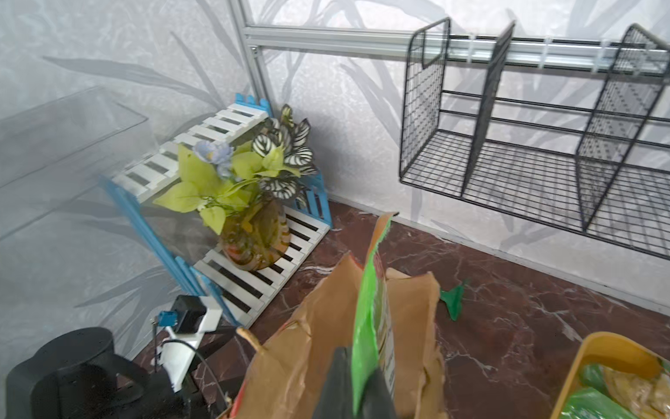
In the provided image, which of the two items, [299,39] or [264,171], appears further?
[299,39]

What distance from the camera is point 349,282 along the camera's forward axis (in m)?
0.346

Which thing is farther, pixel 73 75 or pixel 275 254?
pixel 275 254

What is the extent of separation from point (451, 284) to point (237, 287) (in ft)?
1.429

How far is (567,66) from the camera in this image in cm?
34.4

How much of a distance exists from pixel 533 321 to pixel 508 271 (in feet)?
0.321

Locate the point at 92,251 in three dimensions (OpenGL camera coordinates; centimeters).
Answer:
(-42.0, -6.7, -53.9)

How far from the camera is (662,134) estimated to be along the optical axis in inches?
14.40

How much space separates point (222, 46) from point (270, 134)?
267 millimetres

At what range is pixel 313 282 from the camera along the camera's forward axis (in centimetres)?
63.1

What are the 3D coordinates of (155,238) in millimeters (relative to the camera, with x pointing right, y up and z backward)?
(-290, -42, -498)

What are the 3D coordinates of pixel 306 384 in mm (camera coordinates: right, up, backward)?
(-30, -177, -333)

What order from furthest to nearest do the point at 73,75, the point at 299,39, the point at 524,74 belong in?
the point at 299,39, the point at 73,75, the point at 524,74

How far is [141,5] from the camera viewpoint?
1.595ft

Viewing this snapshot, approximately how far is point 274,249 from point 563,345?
1.834ft

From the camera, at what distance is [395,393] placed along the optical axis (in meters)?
0.281

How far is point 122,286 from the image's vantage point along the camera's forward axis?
23.57 inches

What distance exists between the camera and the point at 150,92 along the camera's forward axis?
21.14 inches

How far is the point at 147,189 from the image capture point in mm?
458

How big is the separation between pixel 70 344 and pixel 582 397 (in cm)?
60.4

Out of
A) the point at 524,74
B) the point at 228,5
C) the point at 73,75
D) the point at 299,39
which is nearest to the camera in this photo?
the point at 524,74

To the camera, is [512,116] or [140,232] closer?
[512,116]

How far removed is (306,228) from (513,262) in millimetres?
460
